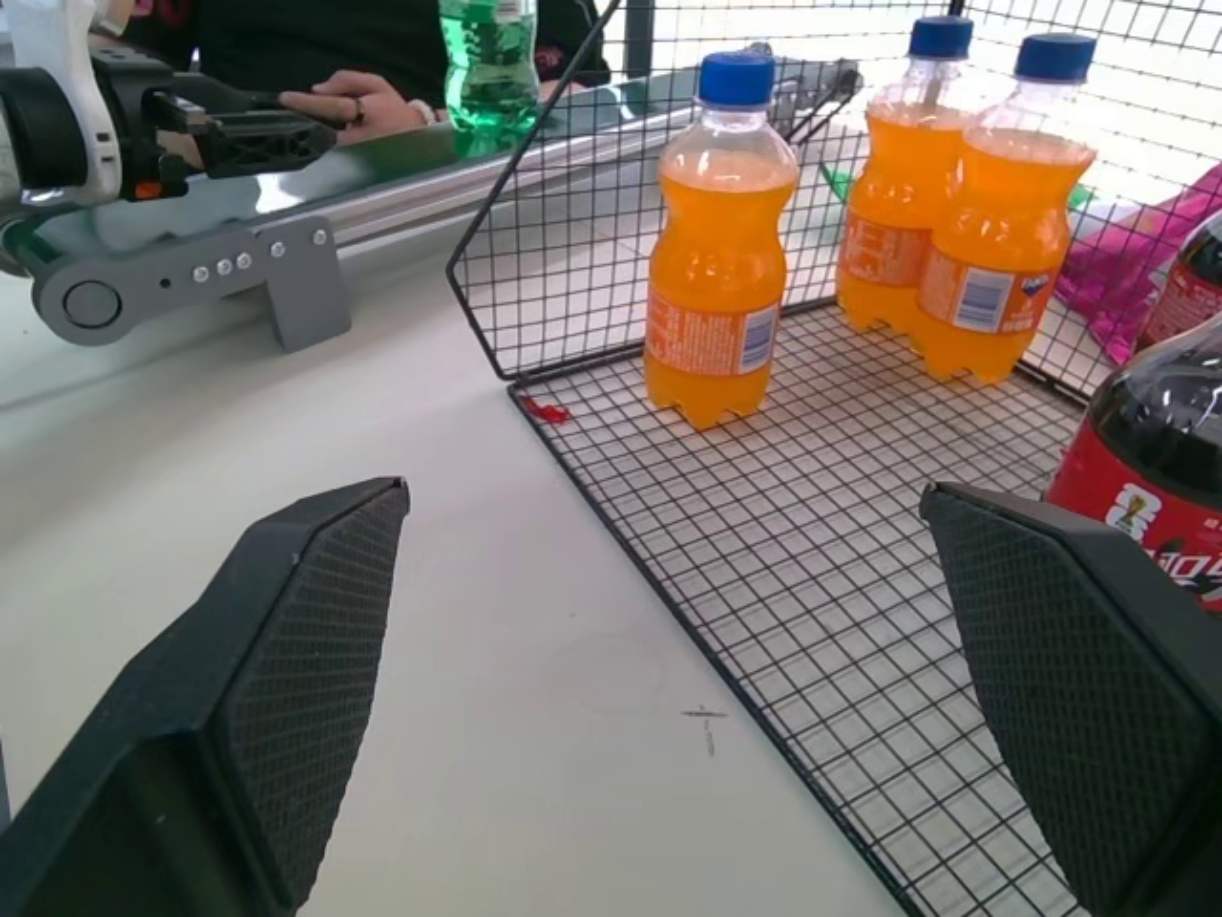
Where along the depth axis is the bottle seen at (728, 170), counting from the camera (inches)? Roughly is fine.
Around 12 inches.
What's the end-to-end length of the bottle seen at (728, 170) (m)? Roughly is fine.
I'd put the bottle seen at (728, 170) at 0.16 metres.
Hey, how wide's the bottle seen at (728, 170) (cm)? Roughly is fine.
About 5 centimetres across.
